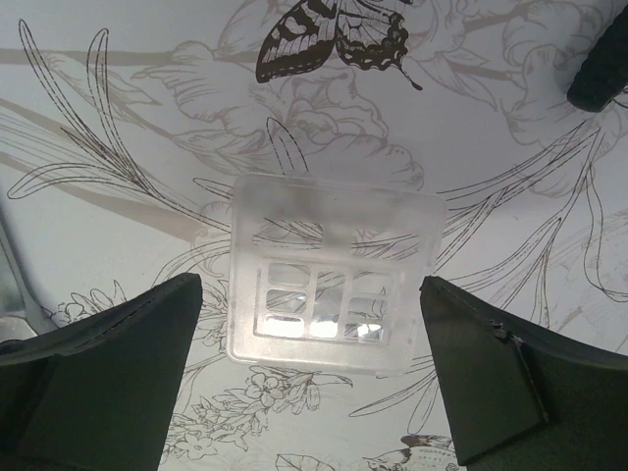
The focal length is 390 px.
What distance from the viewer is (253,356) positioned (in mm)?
196

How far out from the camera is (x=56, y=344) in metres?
0.076

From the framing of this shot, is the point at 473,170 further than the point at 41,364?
Yes

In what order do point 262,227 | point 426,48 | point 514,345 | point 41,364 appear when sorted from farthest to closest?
point 262,227, point 426,48, point 514,345, point 41,364

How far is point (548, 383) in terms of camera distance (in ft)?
0.238

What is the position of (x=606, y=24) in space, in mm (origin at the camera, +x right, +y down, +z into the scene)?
(114, -84, 150)

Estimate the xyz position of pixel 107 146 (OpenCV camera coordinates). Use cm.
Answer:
(-8.9, -3.8, 16.2)

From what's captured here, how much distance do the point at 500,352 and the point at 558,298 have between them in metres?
0.127

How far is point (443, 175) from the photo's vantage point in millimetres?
169

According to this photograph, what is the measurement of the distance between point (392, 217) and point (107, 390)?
13.0 cm

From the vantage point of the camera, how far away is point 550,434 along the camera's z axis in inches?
2.83

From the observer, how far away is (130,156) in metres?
0.163

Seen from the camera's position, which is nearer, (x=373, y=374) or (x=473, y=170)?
(x=473, y=170)

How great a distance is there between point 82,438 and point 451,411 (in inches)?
3.94

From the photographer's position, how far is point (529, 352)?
79mm

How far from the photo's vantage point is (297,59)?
15.2cm

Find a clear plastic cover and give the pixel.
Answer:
(331, 279)

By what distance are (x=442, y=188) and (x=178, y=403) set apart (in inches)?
6.93
